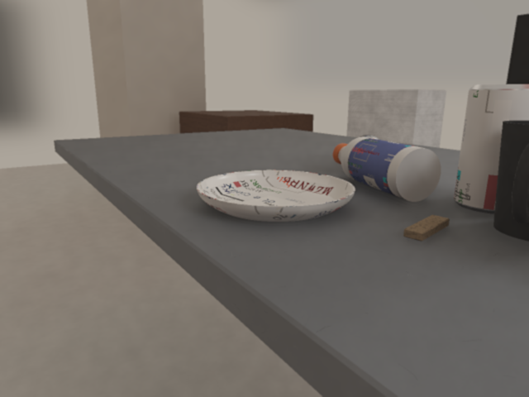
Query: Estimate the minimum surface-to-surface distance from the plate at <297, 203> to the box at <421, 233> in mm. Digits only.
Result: 61
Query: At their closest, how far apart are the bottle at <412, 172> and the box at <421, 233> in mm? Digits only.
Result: 63
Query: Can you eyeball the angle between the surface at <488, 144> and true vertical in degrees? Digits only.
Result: 0
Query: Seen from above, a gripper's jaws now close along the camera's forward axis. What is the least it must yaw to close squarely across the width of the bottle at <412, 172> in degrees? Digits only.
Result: 71
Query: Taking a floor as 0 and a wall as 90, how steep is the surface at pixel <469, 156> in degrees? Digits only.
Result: 90
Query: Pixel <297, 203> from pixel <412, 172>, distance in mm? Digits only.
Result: 128
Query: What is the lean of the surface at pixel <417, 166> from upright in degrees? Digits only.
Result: 0
